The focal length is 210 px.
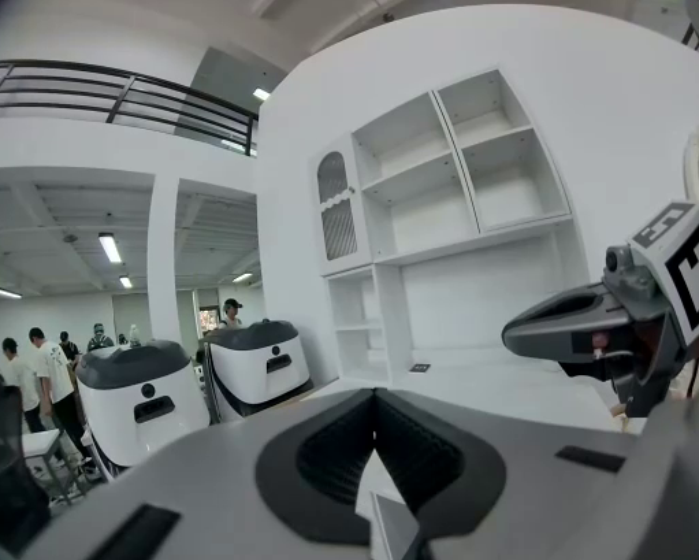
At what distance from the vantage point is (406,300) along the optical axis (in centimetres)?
98.9

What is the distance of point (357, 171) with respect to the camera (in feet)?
2.78

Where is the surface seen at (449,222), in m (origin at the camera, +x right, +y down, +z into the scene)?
(0.440, -0.262, 0.845)

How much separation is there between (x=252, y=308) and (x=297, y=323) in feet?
15.68

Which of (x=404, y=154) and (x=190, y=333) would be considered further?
(x=190, y=333)

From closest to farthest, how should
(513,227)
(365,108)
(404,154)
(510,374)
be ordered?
(513,227)
(510,374)
(404,154)
(365,108)

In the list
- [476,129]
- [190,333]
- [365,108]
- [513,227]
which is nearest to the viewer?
[513,227]

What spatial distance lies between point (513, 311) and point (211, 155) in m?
2.60

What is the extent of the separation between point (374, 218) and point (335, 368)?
95.0cm

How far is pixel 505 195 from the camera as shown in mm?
685

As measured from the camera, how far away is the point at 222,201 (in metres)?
2.03

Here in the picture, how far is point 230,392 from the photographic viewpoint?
0.96 m

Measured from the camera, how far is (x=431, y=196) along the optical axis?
890 mm

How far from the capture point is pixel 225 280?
542.9 centimetres

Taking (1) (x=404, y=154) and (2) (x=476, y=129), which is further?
(1) (x=404, y=154)

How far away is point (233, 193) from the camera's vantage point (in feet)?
6.32

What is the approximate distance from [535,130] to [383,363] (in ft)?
3.85

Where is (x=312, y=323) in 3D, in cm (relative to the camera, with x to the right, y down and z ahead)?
(-25.8, 30.2, 140.9)

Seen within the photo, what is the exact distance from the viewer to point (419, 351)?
36.56 inches

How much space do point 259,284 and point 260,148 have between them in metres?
4.10

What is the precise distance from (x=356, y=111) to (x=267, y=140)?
3.943 ft

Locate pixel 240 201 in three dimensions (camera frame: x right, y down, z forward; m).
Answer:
(-1.203, -0.856, 2.098)

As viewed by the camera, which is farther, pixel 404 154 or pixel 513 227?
pixel 404 154
